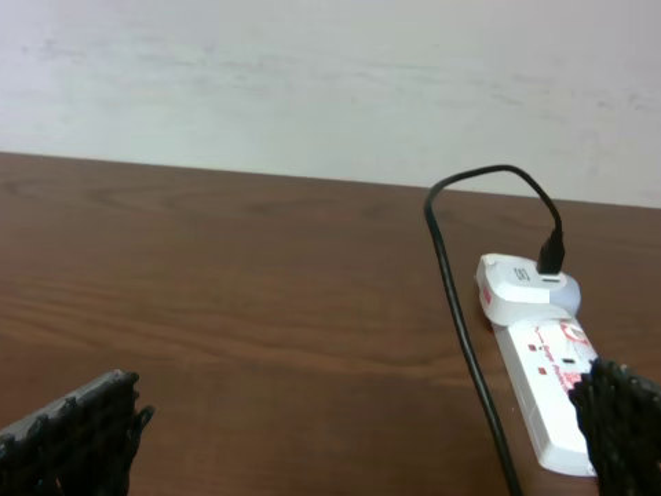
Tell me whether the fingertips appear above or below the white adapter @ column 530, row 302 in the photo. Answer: Below.
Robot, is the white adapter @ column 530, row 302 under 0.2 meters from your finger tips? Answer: No.
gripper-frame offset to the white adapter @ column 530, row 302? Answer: Right 0.135 meters, down 0.104 meters, forward 0.212 meters.
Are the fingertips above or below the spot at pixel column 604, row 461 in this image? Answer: Above.
